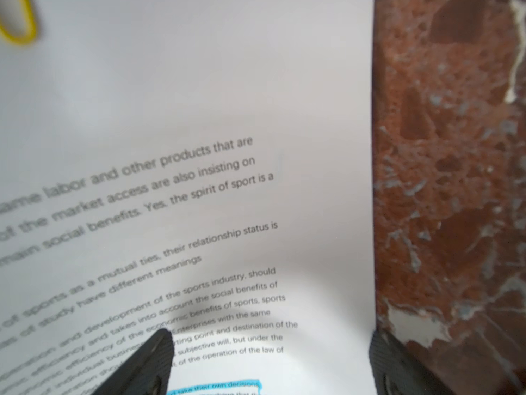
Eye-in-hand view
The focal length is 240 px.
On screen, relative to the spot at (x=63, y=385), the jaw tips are higher.
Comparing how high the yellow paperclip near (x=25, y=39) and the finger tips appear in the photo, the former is higher.
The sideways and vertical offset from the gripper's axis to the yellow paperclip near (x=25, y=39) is 6.9 cm to the left and 9.6 cm up.
